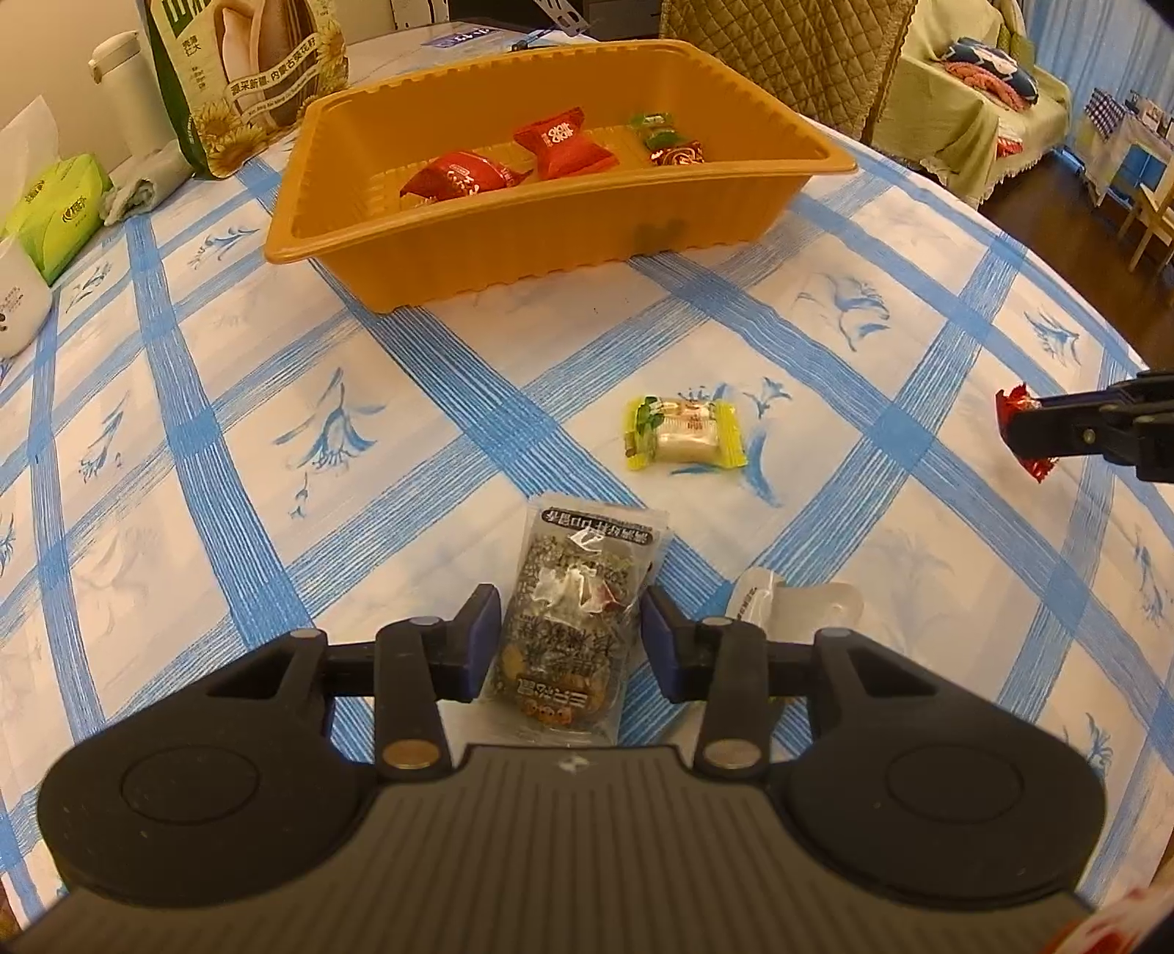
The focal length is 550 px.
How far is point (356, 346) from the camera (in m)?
0.239
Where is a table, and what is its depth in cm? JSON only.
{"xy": [221, 455], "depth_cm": 21.2}
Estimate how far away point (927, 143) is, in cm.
127.9
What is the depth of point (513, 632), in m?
0.144
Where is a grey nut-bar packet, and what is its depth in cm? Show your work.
Pixel: (580, 595)
Endpoints: (547, 727), (602, 502)
Size in the image = sqrt((602 - 547)^2 + (727 - 502)^2) = 232 px
Physical size ≈ 6.5 cm
Depth = focal length * physical size / size in the image = 550 * 6.5 / 232 = 15.4 cm
